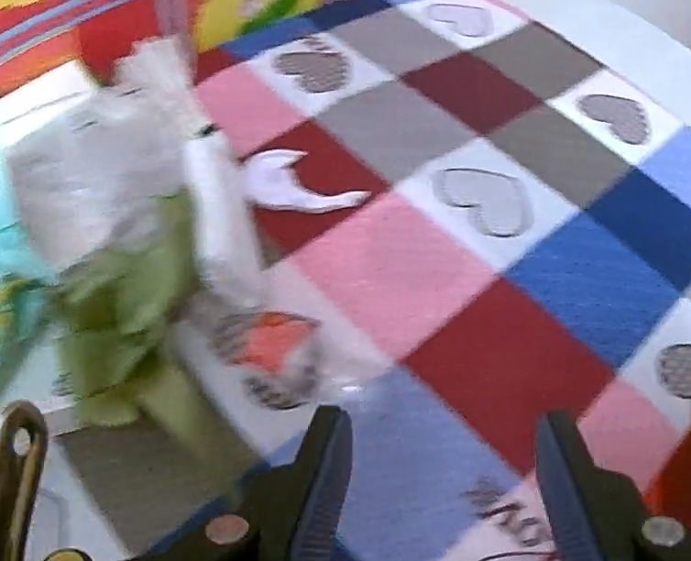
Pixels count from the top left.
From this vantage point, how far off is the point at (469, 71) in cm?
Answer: 38.0
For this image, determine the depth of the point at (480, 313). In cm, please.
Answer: 26.7
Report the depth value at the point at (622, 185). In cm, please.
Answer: 32.2
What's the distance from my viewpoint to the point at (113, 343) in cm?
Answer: 21.5
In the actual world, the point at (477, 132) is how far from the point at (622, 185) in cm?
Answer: 9.9
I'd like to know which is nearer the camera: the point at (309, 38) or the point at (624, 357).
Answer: point at (624, 357)
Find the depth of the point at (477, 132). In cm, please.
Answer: 33.9
